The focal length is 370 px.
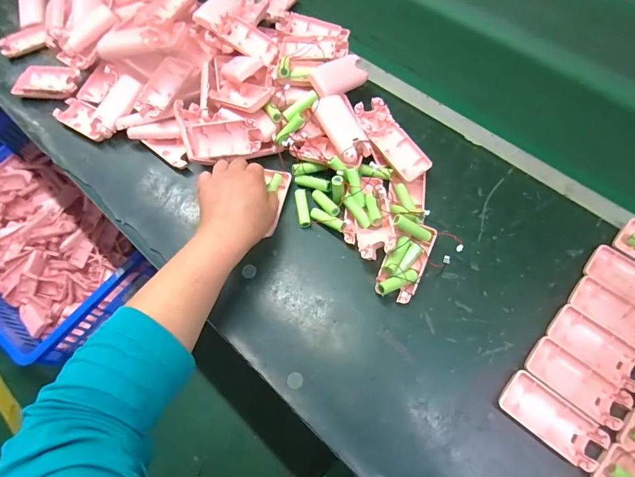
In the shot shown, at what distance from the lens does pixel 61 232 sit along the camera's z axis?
101.1 cm

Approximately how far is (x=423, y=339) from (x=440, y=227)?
0.142m

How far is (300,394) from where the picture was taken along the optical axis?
401 millimetres

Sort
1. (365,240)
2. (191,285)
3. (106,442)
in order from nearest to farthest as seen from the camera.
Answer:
(106,442) → (191,285) → (365,240)

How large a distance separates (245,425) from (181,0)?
954 mm

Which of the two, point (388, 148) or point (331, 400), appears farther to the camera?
point (388, 148)

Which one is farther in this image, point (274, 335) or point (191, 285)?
point (274, 335)

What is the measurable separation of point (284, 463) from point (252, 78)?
0.914 metres

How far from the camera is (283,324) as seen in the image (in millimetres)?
434

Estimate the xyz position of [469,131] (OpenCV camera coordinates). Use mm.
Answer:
(218, -154, 537)

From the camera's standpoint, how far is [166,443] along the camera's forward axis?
3.113 ft

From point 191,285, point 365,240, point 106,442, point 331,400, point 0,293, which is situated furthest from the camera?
point 0,293

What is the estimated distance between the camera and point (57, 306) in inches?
36.71

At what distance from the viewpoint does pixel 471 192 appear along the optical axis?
48.7cm

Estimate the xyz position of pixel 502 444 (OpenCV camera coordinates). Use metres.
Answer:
(0.184, 0.205, 0.372)

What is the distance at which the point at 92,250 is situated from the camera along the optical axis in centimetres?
101.4

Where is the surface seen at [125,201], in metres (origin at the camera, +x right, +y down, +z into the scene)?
(-0.258, -0.050, 0.502)

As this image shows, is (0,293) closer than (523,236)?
No

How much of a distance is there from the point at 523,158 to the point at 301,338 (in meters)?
0.385

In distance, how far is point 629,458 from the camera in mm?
348

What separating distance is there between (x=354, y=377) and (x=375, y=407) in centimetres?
3.6

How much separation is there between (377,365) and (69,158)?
50.6 centimetres

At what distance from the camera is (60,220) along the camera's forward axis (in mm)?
1015
